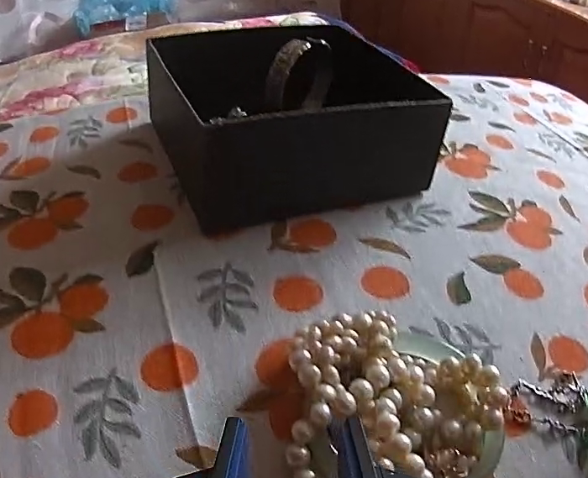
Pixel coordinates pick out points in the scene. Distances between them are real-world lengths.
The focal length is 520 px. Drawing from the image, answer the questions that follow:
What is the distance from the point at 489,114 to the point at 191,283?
28.2cm

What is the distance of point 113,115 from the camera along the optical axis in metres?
0.32

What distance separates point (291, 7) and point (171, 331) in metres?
2.21

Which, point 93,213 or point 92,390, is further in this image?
point 93,213

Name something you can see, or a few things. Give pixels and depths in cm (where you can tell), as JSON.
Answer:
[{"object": "black open box", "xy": [296, 128], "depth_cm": 21.5}, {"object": "bangle", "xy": [296, 74]}, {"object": "pale green dish", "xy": [490, 448], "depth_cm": 15.2}]

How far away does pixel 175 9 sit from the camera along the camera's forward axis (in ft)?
6.34

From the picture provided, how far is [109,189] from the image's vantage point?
257 millimetres

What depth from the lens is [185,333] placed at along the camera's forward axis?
0.621 ft

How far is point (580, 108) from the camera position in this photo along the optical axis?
0.43m

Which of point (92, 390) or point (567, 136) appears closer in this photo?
point (92, 390)

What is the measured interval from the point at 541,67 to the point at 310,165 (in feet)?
4.74

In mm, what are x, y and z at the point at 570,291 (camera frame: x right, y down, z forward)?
(136, 22, 228)

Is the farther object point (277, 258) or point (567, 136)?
point (567, 136)

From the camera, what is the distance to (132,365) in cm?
17.6

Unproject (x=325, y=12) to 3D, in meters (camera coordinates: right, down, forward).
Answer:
(0.141, -1.045, 2.212)

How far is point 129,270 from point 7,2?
1.96 metres

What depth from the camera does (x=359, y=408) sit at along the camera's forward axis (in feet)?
0.50

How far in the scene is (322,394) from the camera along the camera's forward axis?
15.5 centimetres
